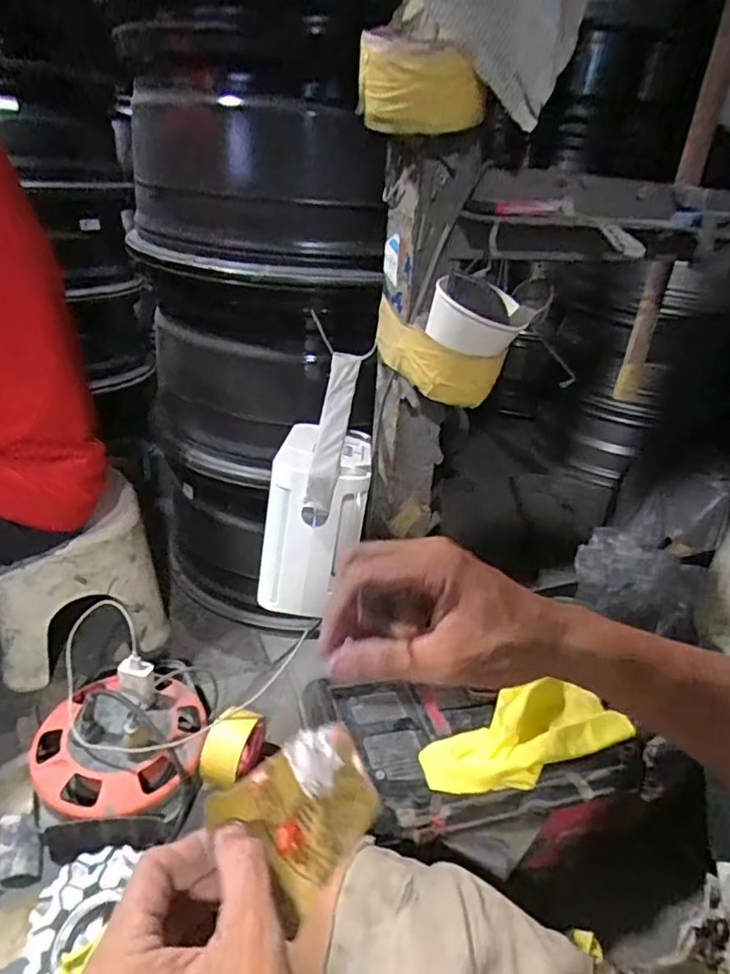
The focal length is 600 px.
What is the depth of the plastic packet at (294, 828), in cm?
32.7
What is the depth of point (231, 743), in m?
0.76
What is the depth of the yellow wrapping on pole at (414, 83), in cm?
44.6
